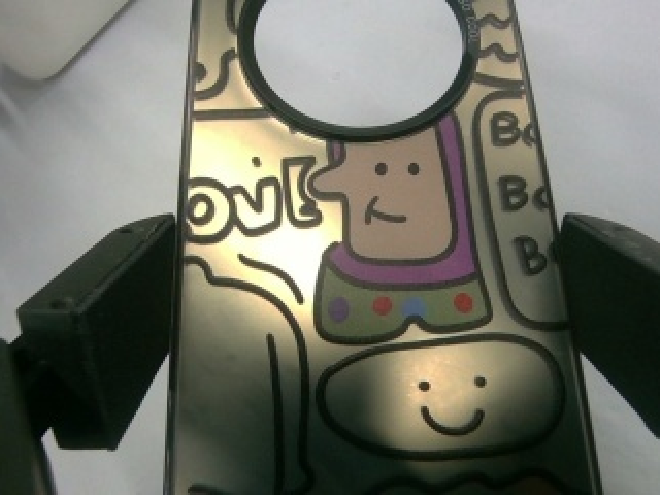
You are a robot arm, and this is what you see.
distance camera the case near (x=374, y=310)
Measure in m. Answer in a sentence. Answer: The z-distance from the camera to the case near (x=374, y=310) is 0.079 metres.
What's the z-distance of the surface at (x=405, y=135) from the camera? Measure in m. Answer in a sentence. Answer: The distance between the lens and the surface at (x=405, y=135) is 0.089 metres.
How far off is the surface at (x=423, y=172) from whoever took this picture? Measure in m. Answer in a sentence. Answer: The camera's distance to the surface at (x=423, y=172) comes out to 0.087 metres.
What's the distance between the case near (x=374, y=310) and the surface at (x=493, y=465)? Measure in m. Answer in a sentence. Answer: The distance separating the case near (x=374, y=310) and the surface at (x=493, y=465) is roughly 0.032 metres.
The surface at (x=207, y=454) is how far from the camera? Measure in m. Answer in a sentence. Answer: The camera is separated from the surface at (x=207, y=454) by 0.076 metres.
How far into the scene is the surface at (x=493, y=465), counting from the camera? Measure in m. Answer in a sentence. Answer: From the viewpoint of this photo, the surface at (x=493, y=465) is 0.072 metres away.
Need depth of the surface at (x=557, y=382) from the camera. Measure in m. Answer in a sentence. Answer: From where the picture was taken, the surface at (x=557, y=382) is about 0.076 metres away.
